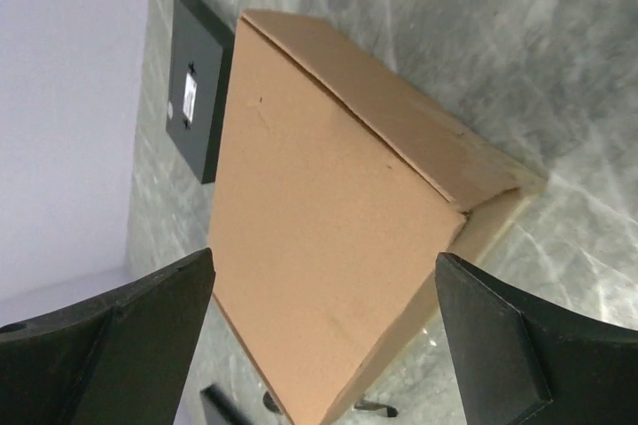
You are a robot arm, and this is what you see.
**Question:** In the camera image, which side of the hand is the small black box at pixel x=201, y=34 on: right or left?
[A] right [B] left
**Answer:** B

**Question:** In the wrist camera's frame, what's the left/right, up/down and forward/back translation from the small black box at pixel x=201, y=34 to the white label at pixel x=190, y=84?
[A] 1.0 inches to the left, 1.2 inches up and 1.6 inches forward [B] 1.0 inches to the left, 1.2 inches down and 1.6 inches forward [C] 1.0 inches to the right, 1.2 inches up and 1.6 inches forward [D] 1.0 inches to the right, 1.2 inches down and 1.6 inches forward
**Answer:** B

